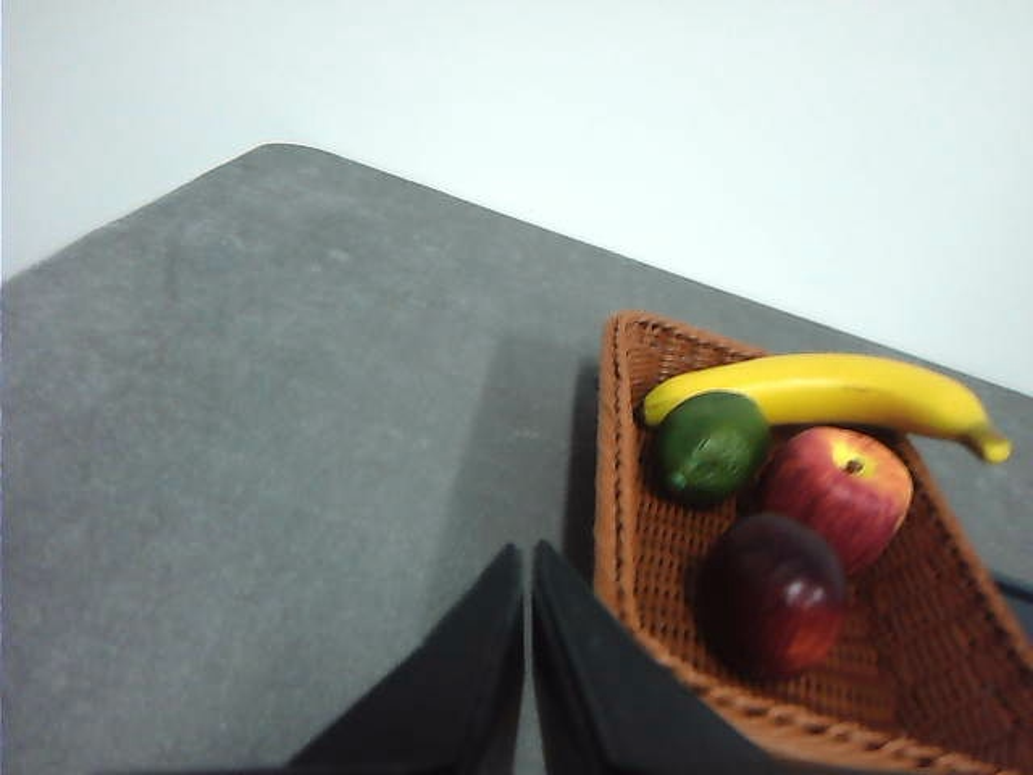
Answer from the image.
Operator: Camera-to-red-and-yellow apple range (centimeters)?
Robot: 35.3
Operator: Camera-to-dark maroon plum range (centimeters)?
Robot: 29.5
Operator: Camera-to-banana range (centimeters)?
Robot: 44.0
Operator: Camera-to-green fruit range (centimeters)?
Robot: 38.1
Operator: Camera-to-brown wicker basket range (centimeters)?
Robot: 31.7
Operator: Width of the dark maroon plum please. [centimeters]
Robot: 6.9
